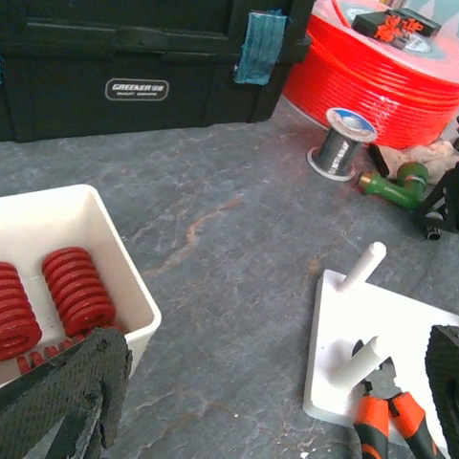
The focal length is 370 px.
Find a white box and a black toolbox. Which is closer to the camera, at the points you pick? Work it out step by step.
White box: pixel (18, 229), depth: about 22.4 cm
Black toolbox: pixel (90, 67), depth: about 31.5 cm
Compare the depths: 22.4 < 31.5
Closer to the camera: white box
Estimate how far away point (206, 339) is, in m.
0.27
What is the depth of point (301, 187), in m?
0.43
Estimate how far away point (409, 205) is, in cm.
45.2
